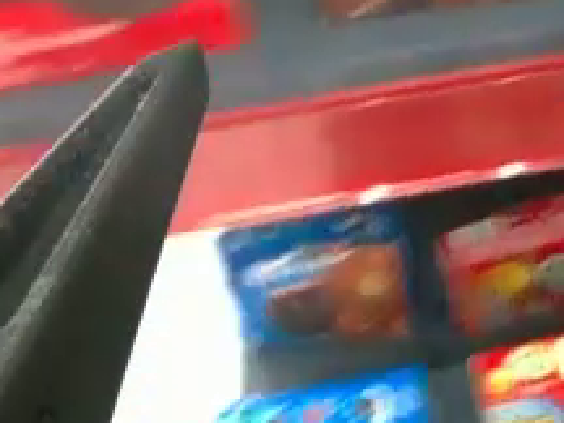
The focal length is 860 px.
farther from lens, the point at (129, 262) or the point at (278, 251): point at (278, 251)
distance the point at (77, 194) to the point at (332, 306) (mm): 580
the point at (460, 244) depth from viewpoint (mm): 622
the point at (332, 306) vs the point at (77, 194) farther: point at (332, 306)
the point at (225, 194) distance from lens (mm): 306
true distance the point at (335, 50) to the point at (460, 244) (mm): 356
distance the point at (278, 251) to the point at (225, 194) (mm): 351
lens-to-point at (335, 50) distance (mm): 294
